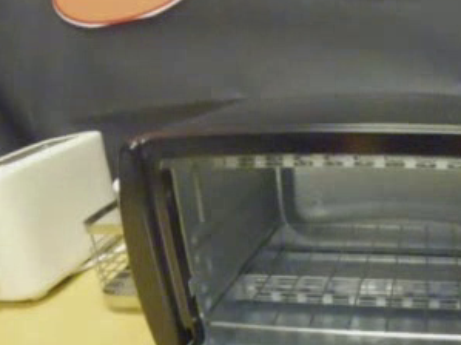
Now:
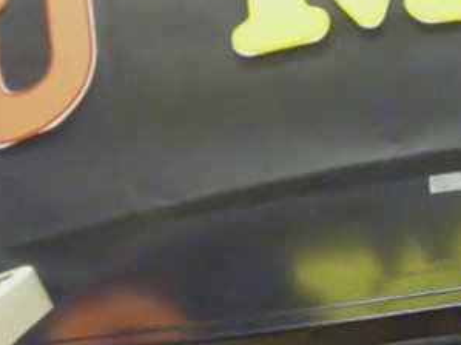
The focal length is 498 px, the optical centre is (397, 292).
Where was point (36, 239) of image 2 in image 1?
[101, 113]
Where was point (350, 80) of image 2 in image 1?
[435, 26]
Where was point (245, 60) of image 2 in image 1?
out of view
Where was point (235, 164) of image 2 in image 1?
[316, 77]
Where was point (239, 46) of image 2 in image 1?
out of view
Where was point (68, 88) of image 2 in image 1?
out of view
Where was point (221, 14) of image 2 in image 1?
out of view
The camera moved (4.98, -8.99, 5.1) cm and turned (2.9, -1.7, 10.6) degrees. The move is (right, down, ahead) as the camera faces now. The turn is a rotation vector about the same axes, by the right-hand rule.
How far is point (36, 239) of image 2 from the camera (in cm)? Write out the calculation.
Match in image 1: (101, 113)
Lens distortion: too large to triangulate
Depth by eye ≈ 53.9 cm
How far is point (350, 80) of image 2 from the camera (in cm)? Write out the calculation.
Match in image 1: (435, 26)
Lens distortion: too large to triangulate
Depth by eye ≈ 50.8 cm
